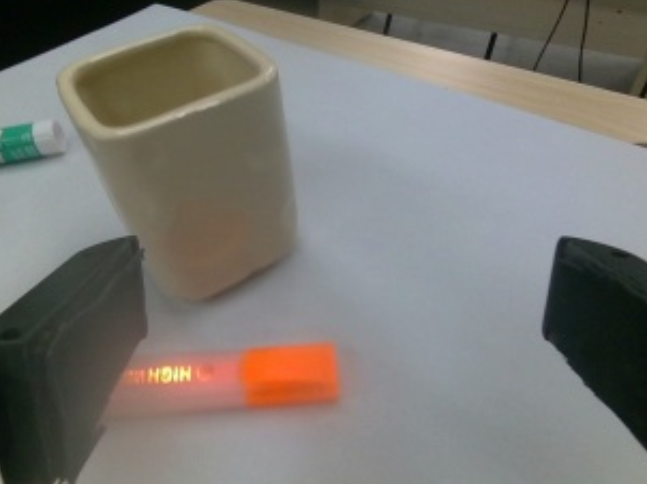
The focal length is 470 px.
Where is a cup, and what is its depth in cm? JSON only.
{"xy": [191, 172], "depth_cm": 18.4}
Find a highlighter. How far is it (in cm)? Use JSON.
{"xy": [245, 377], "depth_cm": 19.6}
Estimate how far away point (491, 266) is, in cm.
24.2
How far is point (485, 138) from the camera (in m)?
0.320
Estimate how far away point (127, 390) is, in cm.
19.5
